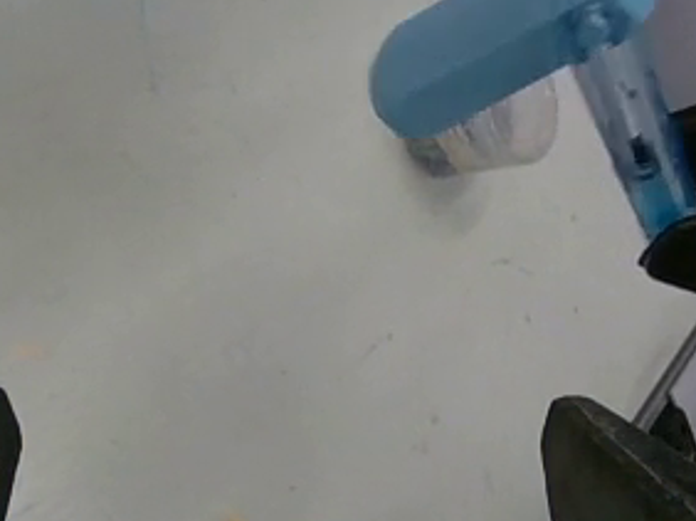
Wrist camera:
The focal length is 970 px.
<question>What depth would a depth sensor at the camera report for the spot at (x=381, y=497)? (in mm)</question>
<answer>About 423 mm from the camera.</answer>
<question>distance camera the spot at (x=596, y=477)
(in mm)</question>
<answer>122 mm from the camera.</answer>
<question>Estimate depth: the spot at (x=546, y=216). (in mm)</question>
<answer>It's roughly 559 mm from the lens.</answer>
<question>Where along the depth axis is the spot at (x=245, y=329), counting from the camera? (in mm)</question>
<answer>The spot at (x=245, y=329) sits about 380 mm away.</answer>
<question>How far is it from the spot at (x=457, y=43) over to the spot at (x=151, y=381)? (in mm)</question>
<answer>Just about 221 mm.</answer>
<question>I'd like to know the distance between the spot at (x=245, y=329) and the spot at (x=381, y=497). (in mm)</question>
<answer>About 104 mm apart.</answer>
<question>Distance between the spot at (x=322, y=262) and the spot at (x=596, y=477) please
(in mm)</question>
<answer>300 mm</answer>
